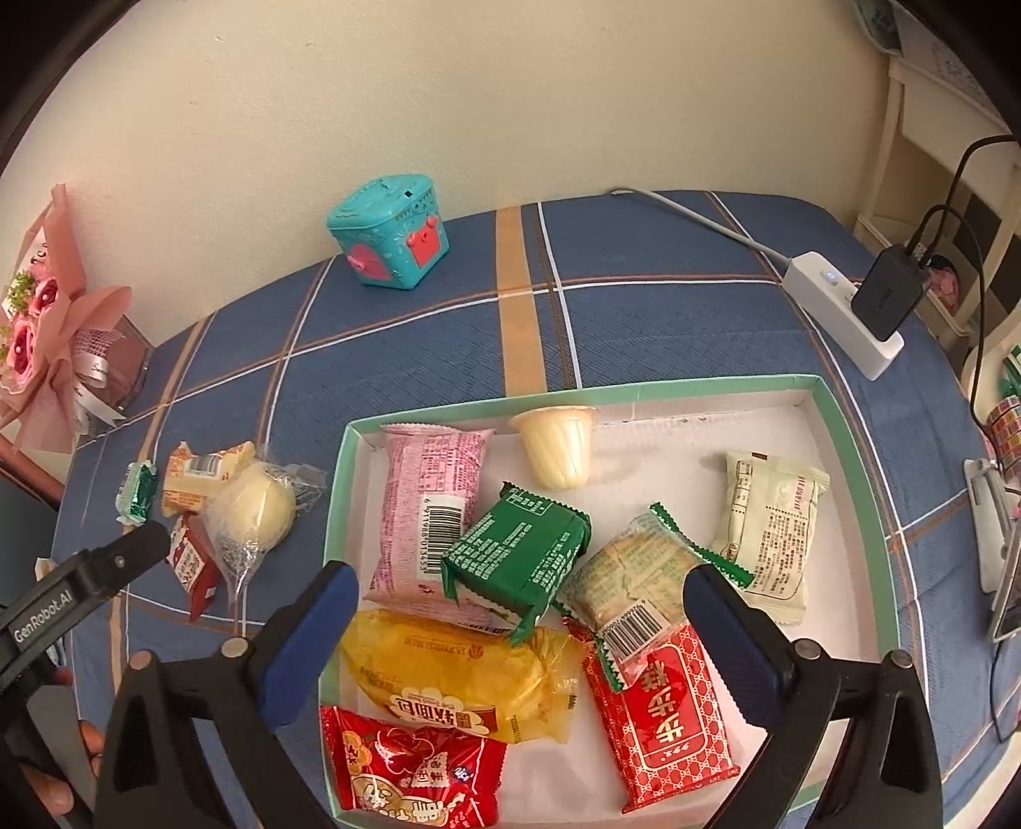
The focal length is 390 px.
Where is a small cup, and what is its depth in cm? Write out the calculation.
Position in the image: (558, 433)
Edge pixels: (551, 407), (561, 489)
Apparent size = √((561 − 551)² + (489 − 407)²) = 83 px
Real size ≈ 4.0 cm
Distance = focal length × real size ÷ apparent size = 390 × 4.0 ÷ 83 = 18.8 cm
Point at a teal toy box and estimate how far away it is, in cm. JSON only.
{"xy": [388, 228], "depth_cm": 25.4}
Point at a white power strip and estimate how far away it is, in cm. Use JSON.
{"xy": [817, 286], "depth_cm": 21.8}
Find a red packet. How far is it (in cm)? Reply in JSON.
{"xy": [664, 726], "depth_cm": 13.4}
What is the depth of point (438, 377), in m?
0.254
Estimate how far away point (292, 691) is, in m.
0.062
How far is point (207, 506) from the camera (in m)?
0.193
